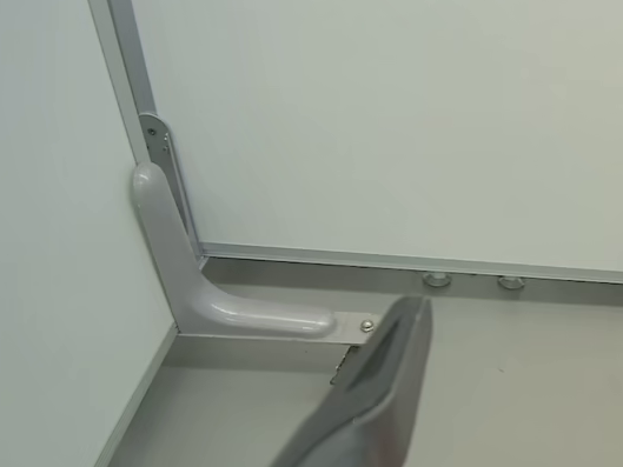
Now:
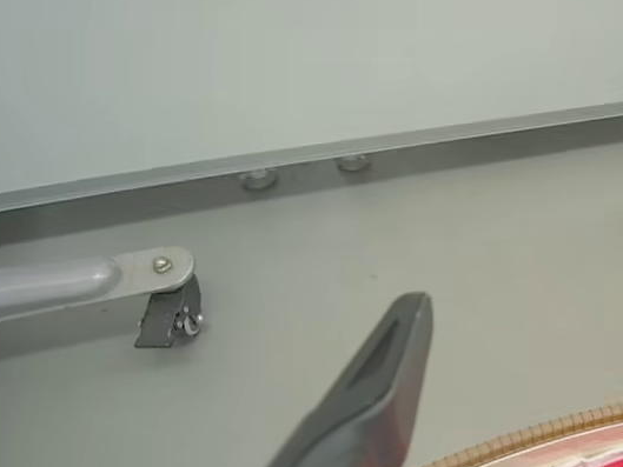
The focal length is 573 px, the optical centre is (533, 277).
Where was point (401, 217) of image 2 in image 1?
[540, 334]
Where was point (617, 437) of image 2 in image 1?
out of view
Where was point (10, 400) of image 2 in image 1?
[216, 401]
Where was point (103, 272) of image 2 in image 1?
[325, 320]
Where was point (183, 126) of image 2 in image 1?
[404, 229]
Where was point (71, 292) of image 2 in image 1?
[297, 330]
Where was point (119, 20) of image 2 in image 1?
[394, 150]
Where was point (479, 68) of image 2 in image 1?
out of view
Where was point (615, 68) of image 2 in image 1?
out of view
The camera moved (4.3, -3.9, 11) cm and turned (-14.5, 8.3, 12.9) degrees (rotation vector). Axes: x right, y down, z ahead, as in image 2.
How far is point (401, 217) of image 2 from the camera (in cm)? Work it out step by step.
Match in image 1: (540, 334)
Lens distortion: small
Corrected for the turn = (540, 334) rotated by (14.5, -8.3, -12.9) degrees = (453, 195)
Disparity in x = 453 - 401 = 52 px
Pixels from centre = 453 - 533 = -80 px
Depth = (focal length * move right - pixels from centre * move ahead) / disparity = (573 * 4.3 - (-80) * 11) / 52 = (2463.9 - (-880)) / 52 = 3343.9 / 52 = 64.3 cm
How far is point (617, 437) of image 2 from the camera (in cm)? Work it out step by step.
Match in image 1: out of view, so can't triangulate
Depth by eye ≈ 36.7 cm
